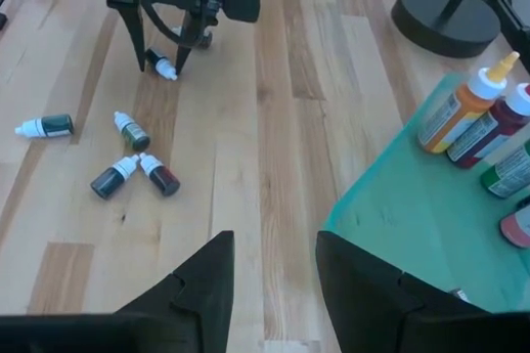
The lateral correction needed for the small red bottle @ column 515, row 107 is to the right.
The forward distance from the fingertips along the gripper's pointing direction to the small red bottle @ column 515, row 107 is 21cm.
